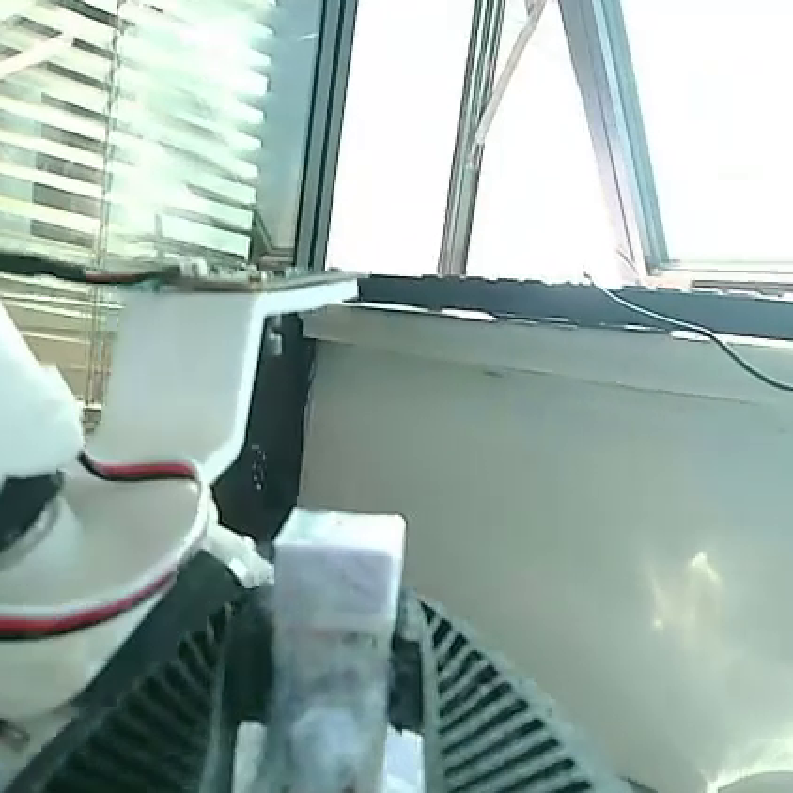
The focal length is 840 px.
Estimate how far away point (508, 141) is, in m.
0.871
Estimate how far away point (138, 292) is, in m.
0.180
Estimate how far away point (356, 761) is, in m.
0.116
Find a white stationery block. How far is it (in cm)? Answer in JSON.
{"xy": [337, 566], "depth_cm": 11.2}
